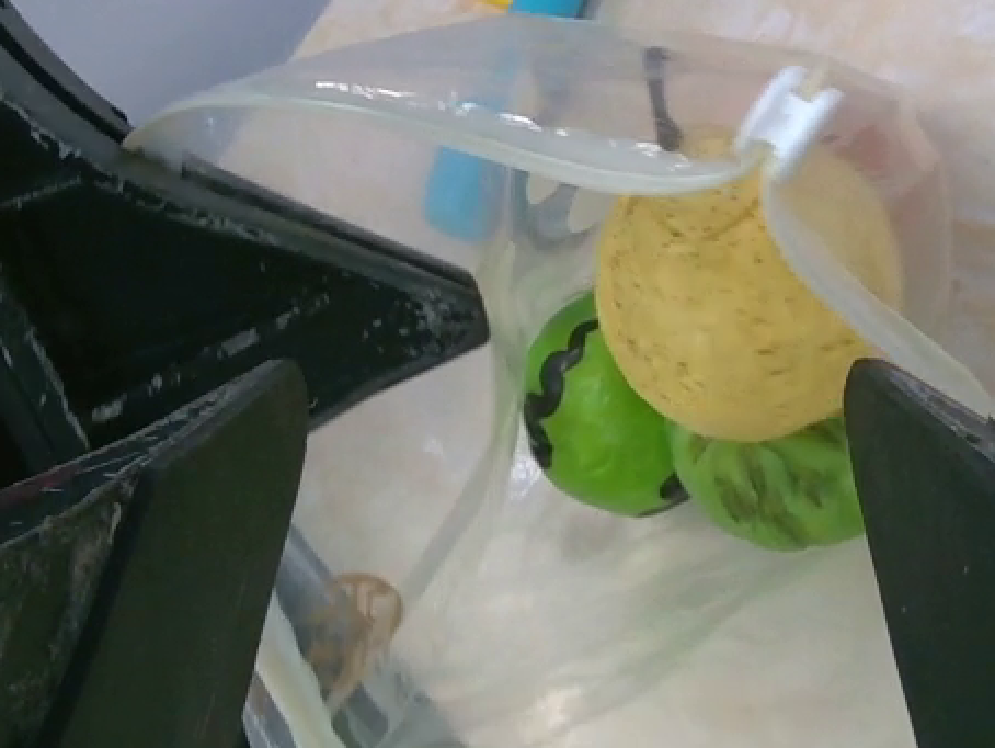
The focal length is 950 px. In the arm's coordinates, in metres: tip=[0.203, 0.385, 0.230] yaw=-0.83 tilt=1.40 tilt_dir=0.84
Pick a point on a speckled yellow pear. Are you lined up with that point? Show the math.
Speckled yellow pear: pixel (739, 352)
Where the gripper would land if it went straight down: (834, 543)
Error right in the picture ≈ 0.005 m (as if seen from straight overhead; perspective puts the point's pixel left of the landing spot)
Error up in the picture ≈ 0.026 m
Picture right, in the arm's axes = (cos(yaw), sin(yaw)) = (cos(-0.83), sin(-0.83)) = (0.675, -0.738)
Picture up, in the arm's axes = (-sin(yaw), cos(yaw)) = (0.738, 0.675)
Move = error right × picture right + error up × picture up = 0.005 × (0.675, -0.738) + 0.026 × (0.738, 0.675) = (0.023, 0.014) m
Target = tip + move = (0.203, 0.385) + (0.023, 0.014) = (0.226, 0.399) m
Length of the move = √(0.023² + 0.014²) = 0.027 m
Lined up (within 0.02 m)? 0.027 ≥ 0.02, so no
